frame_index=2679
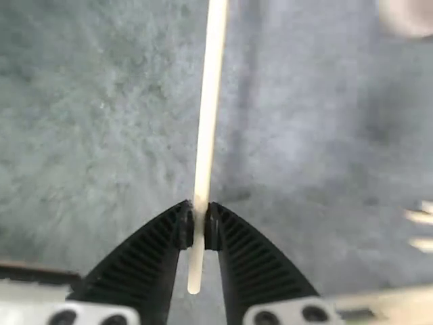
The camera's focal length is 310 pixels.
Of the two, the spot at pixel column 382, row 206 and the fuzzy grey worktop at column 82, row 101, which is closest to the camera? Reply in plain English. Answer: I'd say the fuzzy grey worktop at column 82, row 101.
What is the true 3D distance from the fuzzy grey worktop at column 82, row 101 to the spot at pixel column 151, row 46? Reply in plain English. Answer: Roughly 40 millimeters.
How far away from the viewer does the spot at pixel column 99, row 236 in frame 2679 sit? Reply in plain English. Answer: It's roughly 165 millimeters from the lens.
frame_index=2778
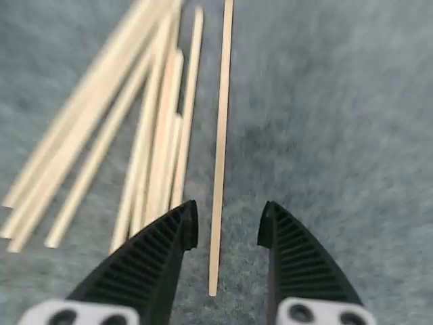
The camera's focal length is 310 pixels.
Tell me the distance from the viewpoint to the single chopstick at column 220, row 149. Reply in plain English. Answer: Close to 202 millimeters.
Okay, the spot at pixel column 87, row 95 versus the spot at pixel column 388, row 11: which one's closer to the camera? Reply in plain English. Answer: The nearer one is the spot at pixel column 87, row 95.
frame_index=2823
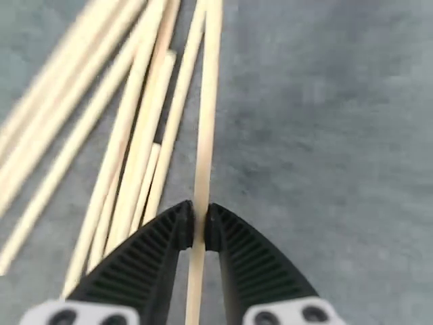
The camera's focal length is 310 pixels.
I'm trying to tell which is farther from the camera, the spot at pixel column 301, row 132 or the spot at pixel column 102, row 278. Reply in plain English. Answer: The spot at pixel column 301, row 132.
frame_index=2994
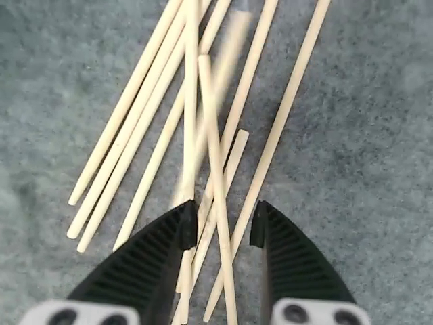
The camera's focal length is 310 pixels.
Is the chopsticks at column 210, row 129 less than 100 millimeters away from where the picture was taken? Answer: no
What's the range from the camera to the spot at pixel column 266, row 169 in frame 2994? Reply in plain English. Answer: 174 millimeters.
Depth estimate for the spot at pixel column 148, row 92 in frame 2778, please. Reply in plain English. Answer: Somewhere near 196 millimeters.
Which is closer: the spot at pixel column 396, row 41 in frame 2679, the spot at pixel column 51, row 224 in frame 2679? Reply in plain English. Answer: It's the spot at pixel column 396, row 41 in frame 2679.
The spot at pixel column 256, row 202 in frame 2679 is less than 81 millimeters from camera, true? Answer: no
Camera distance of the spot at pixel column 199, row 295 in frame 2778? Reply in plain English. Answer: Looks like 192 millimeters.
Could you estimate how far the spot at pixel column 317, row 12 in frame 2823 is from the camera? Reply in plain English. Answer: 165 millimeters, roughly.
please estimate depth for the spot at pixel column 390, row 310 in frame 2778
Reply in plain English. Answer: It's 213 millimeters away.
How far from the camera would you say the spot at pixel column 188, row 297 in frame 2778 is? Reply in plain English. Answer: The camera is 191 millimeters from the spot at pixel column 188, row 297 in frame 2778.
